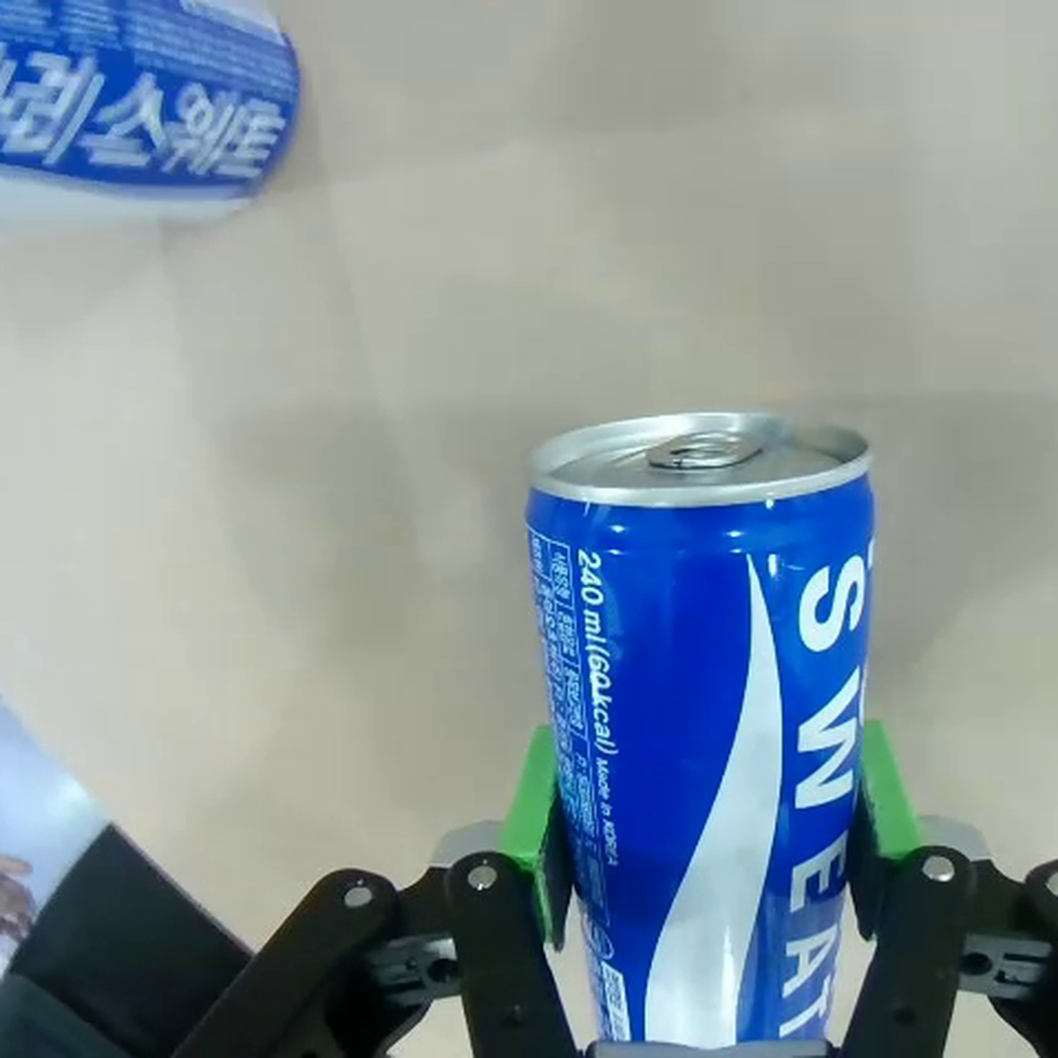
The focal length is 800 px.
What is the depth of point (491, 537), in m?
0.171
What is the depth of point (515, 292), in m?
0.153
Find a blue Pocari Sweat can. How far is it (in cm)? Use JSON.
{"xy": [703, 540], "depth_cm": 9.3}
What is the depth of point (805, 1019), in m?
0.123
